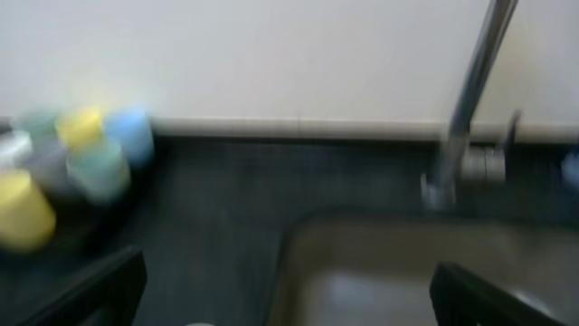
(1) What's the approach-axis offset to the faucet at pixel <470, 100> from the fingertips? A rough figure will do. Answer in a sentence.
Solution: Counting only the direction the gripper points, the faucet at pixel <470, 100> is ahead of the jaw tips by 0.28 m.
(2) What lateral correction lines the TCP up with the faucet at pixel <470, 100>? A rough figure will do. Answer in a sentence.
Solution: To line the gripper up with the faucet at pixel <470, 100>, it needs to move 0.21 m to the right.
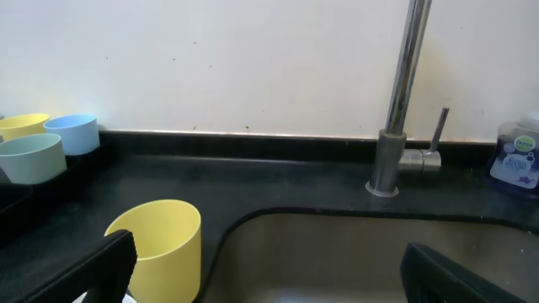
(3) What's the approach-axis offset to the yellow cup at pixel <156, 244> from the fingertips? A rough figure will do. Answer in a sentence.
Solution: Counting only the direction the gripper points, the yellow cup at pixel <156, 244> is ahead of the jaw tips by 0.12 m.
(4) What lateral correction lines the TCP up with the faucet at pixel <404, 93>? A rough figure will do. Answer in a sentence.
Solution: To line the gripper up with the faucet at pixel <404, 93>, it needs to move 0.17 m to the right.
